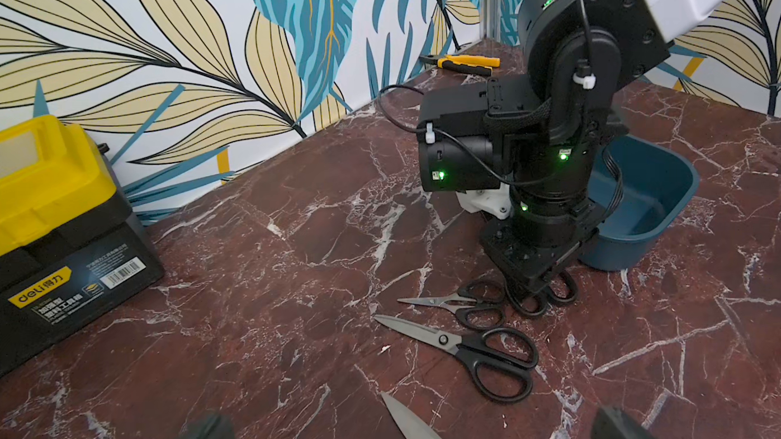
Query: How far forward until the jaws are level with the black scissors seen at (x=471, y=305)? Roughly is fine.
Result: Along the tool axis, the black scissors seen at (x=471, y=305) sits beyond the tool tip by 10 in.
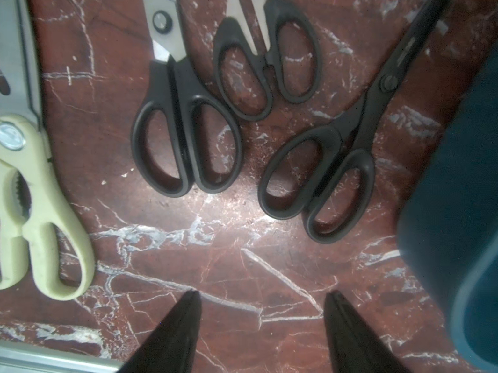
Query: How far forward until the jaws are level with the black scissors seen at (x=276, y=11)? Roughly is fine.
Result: Along the tool axis, the black scissors seen at (x=276, y=11) sits beyond the tool tip by 3 in.
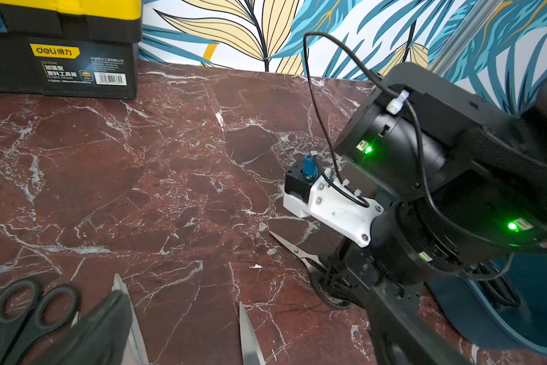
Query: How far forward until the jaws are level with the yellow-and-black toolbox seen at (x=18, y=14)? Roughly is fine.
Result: Along the tool axis, the yellow-and-black toolbox seen at (x=18, y=14) sits beyond the tool tip by 10 in.
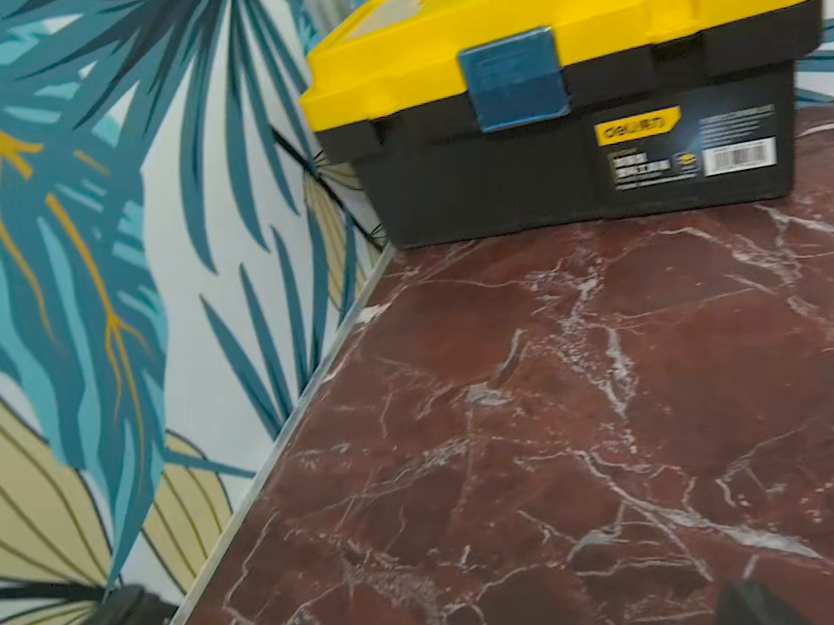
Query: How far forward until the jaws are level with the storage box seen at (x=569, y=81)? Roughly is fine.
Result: Along the tool axis, the storage box seen at (x=569, y=81) sits beyond the tool tip by 13 in.
